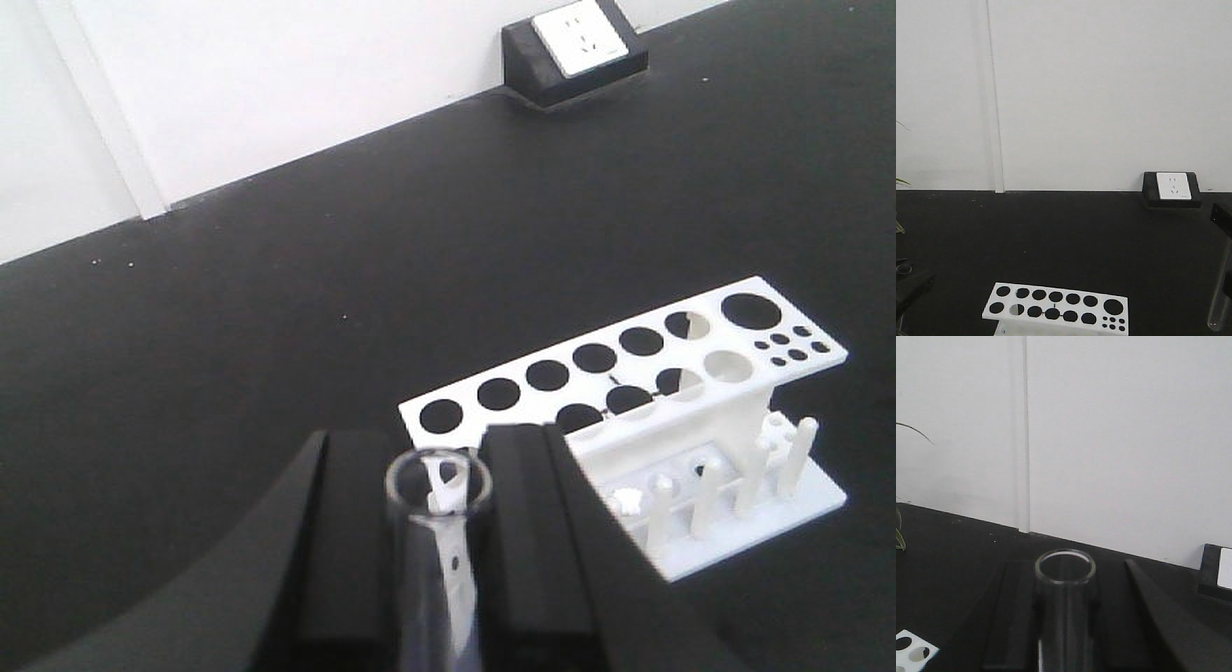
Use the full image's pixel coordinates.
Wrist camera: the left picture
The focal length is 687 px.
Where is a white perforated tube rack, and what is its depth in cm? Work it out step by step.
Location: (630, 406)
Edges: (603, 327), (693, 572)
Apparent span = √((693 − 603)² + (572 − 327)²) = 261 px
True span ≈ 14.0 cm
Distance from the camera = focal length × true span ÷ apparent span = 687 × 14.0 ÷ 261 = 36.9 cm
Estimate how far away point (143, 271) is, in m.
0.649
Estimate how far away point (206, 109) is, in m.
0.698
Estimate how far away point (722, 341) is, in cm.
36.6
